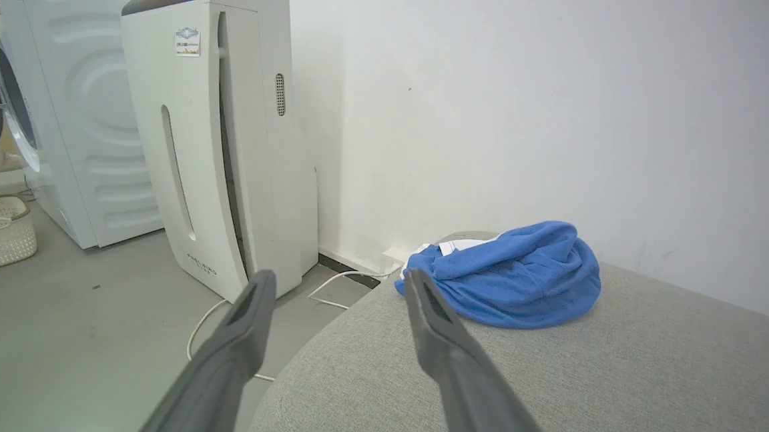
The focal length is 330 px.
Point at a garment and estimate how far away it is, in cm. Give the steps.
Position in the image: (518, 282)
Edges: (496, 237), (515, 327)
Span in pixels = sqrt((515 - 496)^2 + (327 - 237)^2) = 92 px
Physical span: about 9.5 cm
Depth = focal length * physical span / span in pixels = 330 * 9.5 / 92 = 34.1 cm
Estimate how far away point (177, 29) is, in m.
0.61
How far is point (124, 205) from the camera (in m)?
1.16
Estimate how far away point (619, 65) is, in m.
0.51
